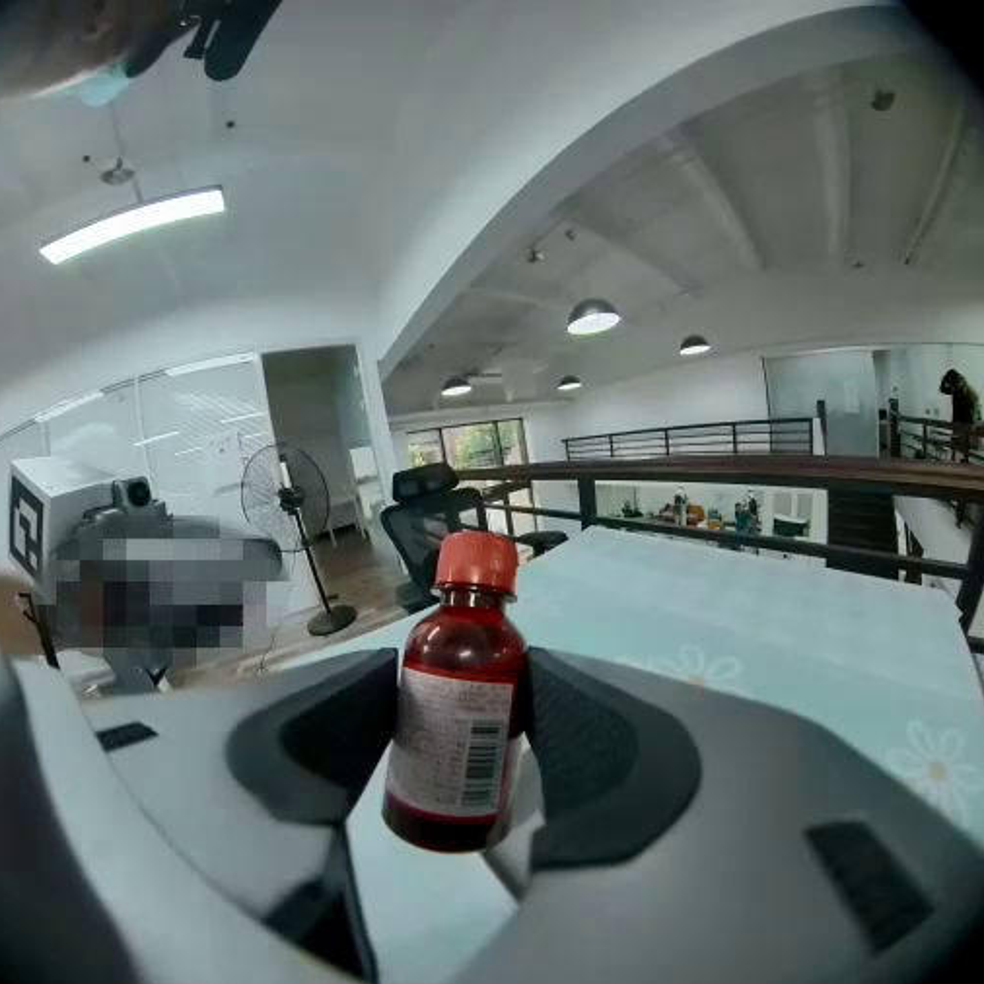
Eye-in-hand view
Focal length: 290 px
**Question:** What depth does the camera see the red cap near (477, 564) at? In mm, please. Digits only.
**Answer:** 102

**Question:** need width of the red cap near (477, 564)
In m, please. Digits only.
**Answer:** 0.019

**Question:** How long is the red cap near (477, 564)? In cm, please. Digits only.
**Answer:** 2.8

